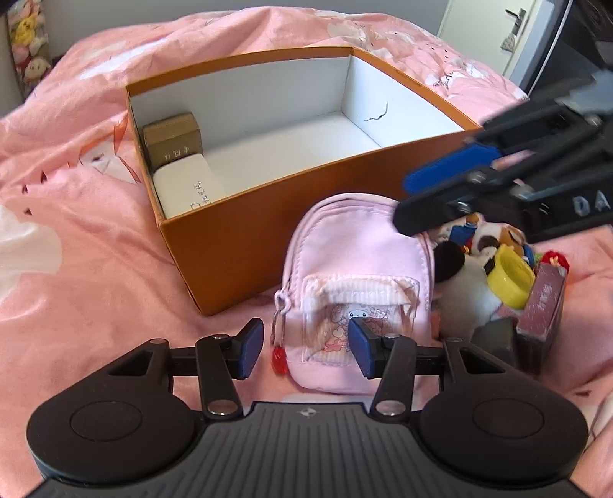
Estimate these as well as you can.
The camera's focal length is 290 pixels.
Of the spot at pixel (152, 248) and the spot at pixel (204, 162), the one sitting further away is the spot at pixel (204, 162).
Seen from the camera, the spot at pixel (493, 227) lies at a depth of 245 mm.
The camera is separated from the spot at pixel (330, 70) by 326 mm.
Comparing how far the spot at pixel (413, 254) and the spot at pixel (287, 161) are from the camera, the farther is the spot at pixel (287, 161).
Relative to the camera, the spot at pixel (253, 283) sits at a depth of 209 mm.
